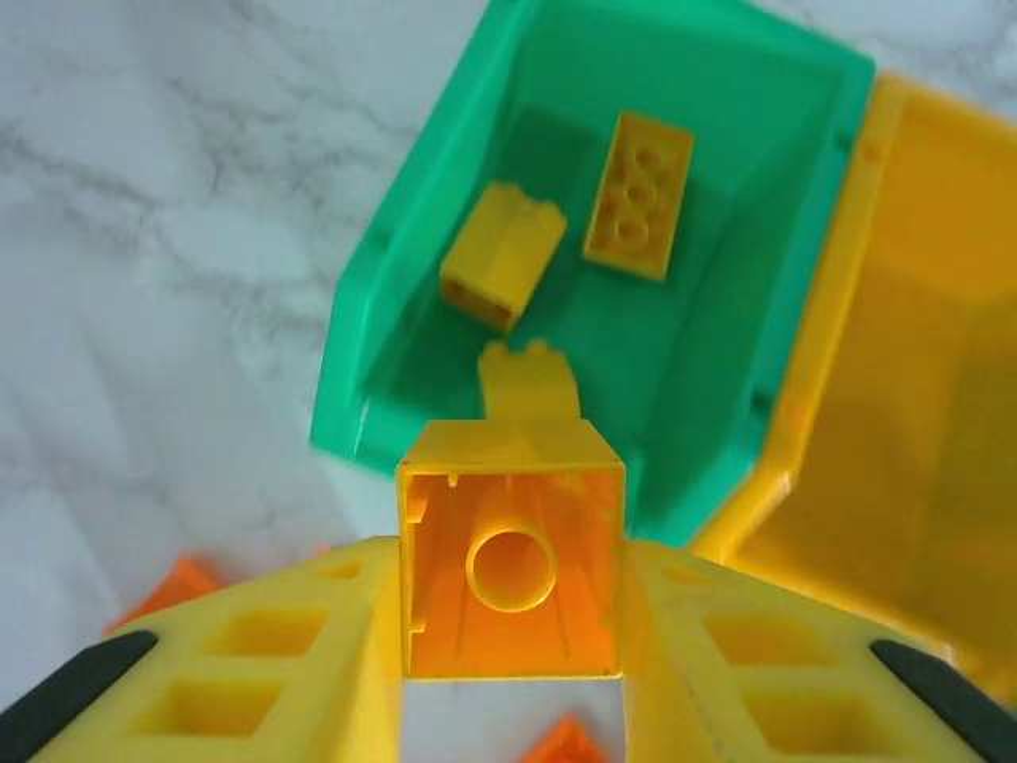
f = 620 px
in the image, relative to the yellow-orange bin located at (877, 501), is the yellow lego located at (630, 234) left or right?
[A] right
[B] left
B
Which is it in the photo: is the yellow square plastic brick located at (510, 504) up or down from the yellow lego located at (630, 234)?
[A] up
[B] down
B
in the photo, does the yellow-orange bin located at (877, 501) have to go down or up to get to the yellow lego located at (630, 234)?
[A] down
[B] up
B
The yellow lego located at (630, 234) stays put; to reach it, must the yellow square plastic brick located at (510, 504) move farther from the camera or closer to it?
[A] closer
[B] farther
B
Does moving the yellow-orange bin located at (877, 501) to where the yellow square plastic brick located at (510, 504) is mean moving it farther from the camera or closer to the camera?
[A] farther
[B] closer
B
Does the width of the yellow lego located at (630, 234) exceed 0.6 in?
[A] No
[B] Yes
B
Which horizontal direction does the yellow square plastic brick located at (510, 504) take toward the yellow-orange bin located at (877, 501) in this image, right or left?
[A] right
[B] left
A
